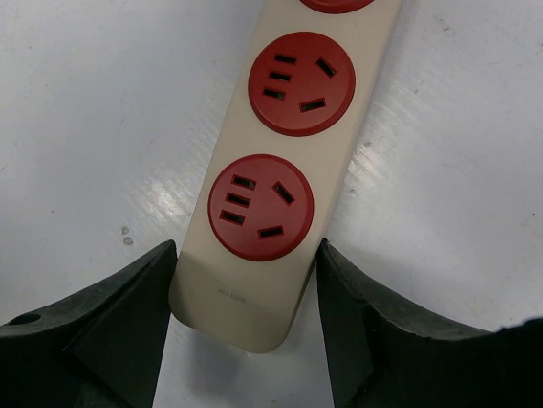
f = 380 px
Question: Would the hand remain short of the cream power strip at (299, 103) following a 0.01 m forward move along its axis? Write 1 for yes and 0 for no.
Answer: 1

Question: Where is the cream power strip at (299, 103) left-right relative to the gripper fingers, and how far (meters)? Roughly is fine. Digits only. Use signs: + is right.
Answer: +0.02

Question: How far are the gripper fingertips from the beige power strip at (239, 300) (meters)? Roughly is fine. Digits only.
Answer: 0.03

